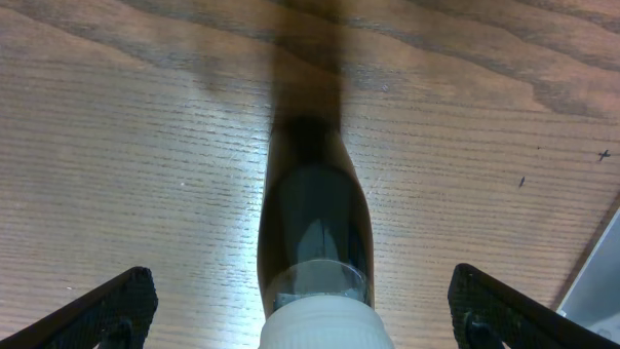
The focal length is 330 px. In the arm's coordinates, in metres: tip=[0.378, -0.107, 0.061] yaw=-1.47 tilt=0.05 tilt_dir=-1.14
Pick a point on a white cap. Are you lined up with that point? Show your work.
White cap: pixel (324, 321)
Where the gripper would land: (285, 168)
Gap right in the image ≈ 0.006 m
Gap up in the image ≈ 0.018 m, ignoring height (the point only appears below the landing spot because of the viewpoint)
Image right, in the arm's axes = (cos(yaw), sin(yaw)) = (cos(-1.47), sin(-1.47)) = (0.101, -0.995)
Image up, in the arm's axes = (-sin(yaw), cos(yaw)) = (0.995, 0.101)
Move = gap right * image right + gap up * image up = 0.006 * (0.101, -0.995) + 0.018 * (0.995, 0.101) = (0.019, -0.004) m
Target = tip + move = (0.378, -0.107) + (0.019, -0.004) = (0.397, -0.111) m
Length of the move = sqrt(0.019^2 + (-0.004)^2) = 0.019 m
Lined up (within 0.02 m)? 0.019 < 0.02, so yes
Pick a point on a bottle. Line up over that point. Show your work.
Bottle: pixel (315, 244)
Where the gripper would land: (285, 168)
Gap right in the image ≈ 0.006 m
Gap up in the image ≈ 0.019 m, ignoring height (the point only appears below the landing spot because of the viewpoint)
Image right, in the arm's axes = (cos(yaw), sin(yaw)) = (cos(-1.47), sin(-1.47)) = (0.101, -0.995)
Image up, in the arm's axes = (-sin(yaw), cos(yaw)) = (0.995, 0.101)
Move = gap right * image right + gap up * image up = 0.006 * (0.101, -0.995) + 0.019 * (0.995, 0.101) = (0.020, -0.004) m
Target = tip + move = (0.378, -0.107) + (0.020, -0.004) = (0.398, -0.111) m
Length of the move = sqrt(0.020^2 + (-0.004)^2) = 0.02040 m
Lined up already (within 0.02 m)? 0.02040 >= 0.02, so no
